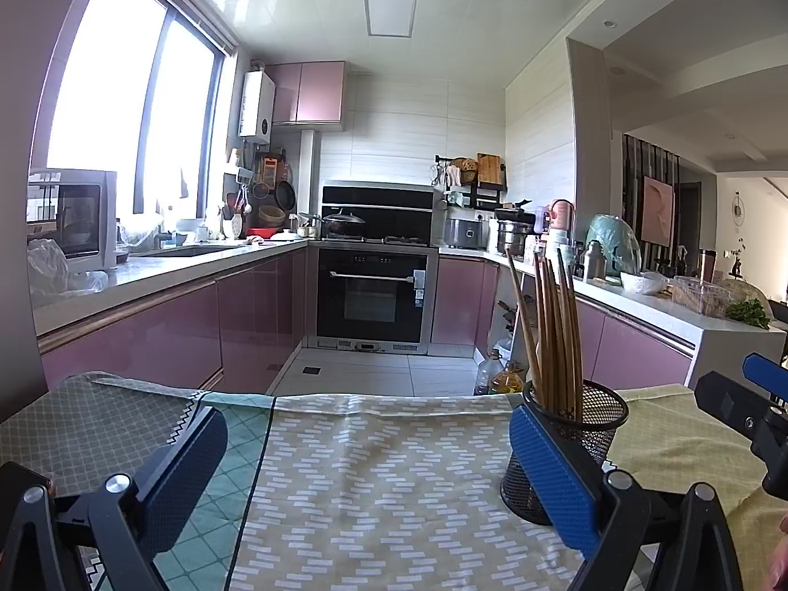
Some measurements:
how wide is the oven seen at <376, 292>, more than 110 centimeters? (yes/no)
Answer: No.
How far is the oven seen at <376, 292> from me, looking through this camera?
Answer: Approx. 243 centimeters.
